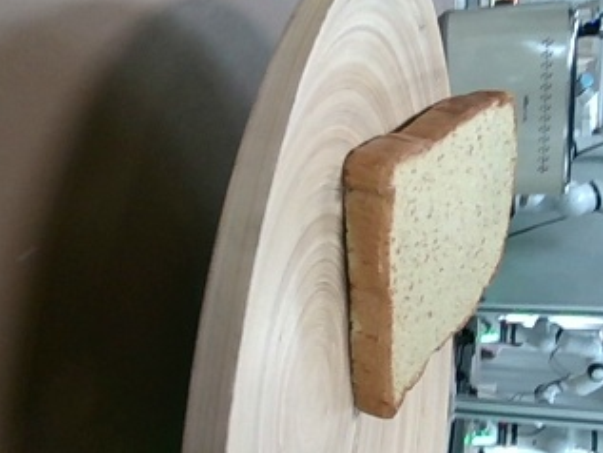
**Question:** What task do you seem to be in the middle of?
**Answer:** I seem to be handling a slice of bread, perhaps for making toast.

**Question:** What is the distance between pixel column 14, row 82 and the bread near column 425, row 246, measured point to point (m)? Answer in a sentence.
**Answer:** The distance is about 0.152 m.

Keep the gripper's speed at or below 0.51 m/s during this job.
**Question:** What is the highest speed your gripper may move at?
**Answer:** 0.51 m/s

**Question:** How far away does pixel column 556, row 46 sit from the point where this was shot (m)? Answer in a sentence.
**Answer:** The camera is 0.987 m from pixel column 556, row 46.

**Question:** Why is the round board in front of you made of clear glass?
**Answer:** It isn't glass; it looks like wood.

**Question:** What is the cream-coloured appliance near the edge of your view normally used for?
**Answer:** Toasting bread

